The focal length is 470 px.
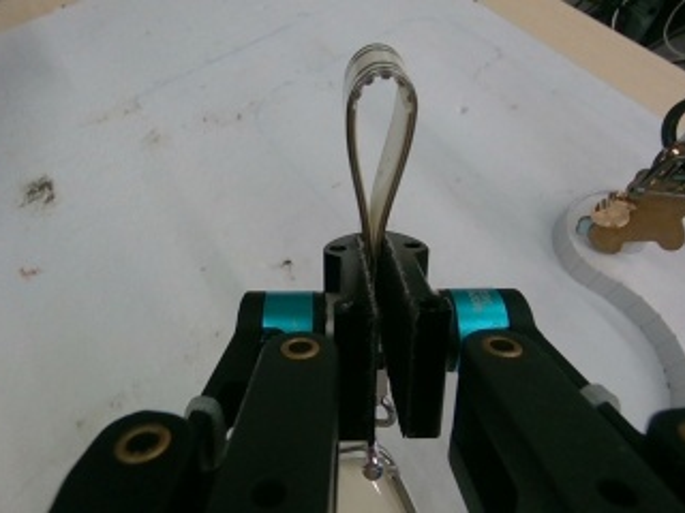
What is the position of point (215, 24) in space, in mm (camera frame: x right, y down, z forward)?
(-96, -175, 344)

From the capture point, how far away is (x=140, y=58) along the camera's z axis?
0.324 meters

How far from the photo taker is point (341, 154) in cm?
27.5

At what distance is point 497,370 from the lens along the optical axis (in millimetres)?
65

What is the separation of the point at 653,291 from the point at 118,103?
1.068ft

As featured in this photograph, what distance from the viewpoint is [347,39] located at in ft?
1.092

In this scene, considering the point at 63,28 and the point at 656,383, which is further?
the point at 63,28

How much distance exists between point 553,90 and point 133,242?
271 millimetres

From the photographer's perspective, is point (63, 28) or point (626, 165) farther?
point (63, 28)

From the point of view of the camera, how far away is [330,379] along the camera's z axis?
0.064 metres

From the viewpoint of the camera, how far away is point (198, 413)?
0.062m

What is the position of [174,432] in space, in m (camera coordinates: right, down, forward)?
(-0.020, 0.021, 0.054)

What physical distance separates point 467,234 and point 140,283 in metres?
0.170

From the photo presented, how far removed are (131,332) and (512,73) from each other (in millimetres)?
280

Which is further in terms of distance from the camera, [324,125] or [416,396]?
[324,125]

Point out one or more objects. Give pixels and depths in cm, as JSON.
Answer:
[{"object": "gingerbread-shaped charm", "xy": [656, 221], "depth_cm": 20.3}]

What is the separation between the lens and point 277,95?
303 mm

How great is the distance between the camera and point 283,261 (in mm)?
237
